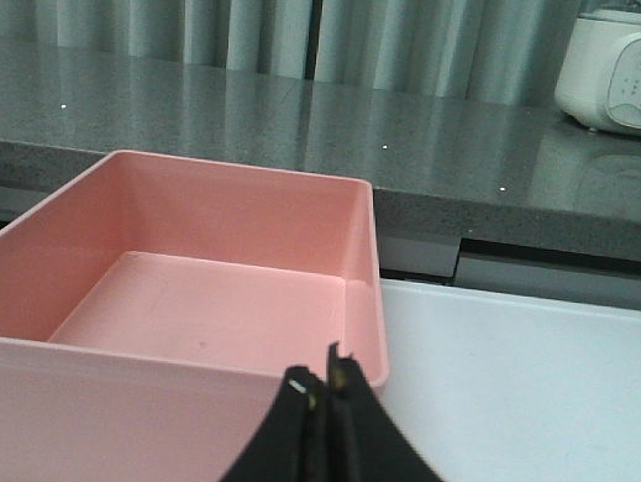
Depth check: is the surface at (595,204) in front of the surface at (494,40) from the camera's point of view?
Yep.
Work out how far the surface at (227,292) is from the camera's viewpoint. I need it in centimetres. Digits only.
54
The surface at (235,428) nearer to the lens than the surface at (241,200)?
Yep.
